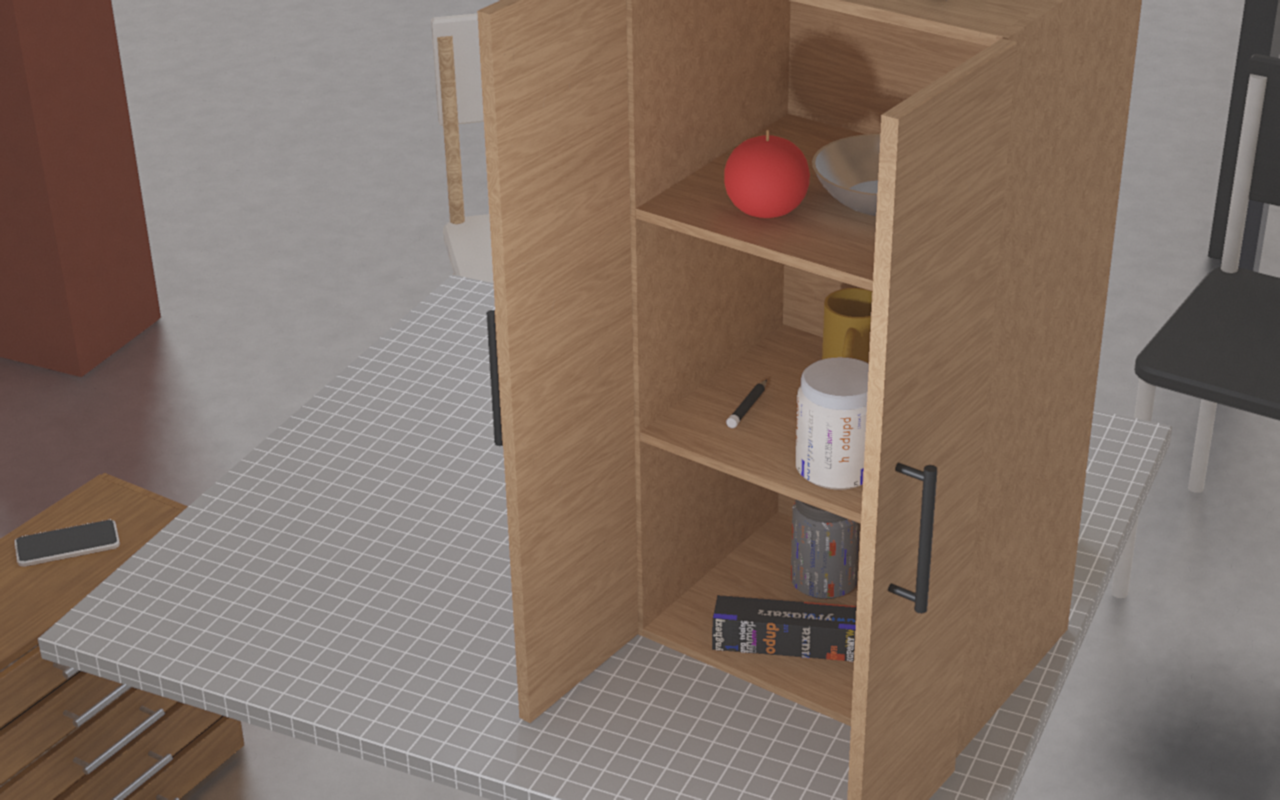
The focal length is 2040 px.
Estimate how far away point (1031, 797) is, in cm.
309.2
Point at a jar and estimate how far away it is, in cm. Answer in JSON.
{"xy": [823, 552], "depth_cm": 215.1}
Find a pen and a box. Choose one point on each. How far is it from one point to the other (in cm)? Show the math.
Pen: pixel (746, 404), depth ≈ 204.5 cm
Box: pixel (784, 628), depth ≈ 208.9 cm
Gap in the image plane ≈ 23.3 cm
Depth gap = 208.9 − 204.5 = 4.4 cm
Straight-line distance = √(gap in the image plane² + depth gap²) = √(23.3² + 4.4²) = 23.7 cm
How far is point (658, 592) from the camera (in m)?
2.154
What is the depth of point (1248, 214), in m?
4.025
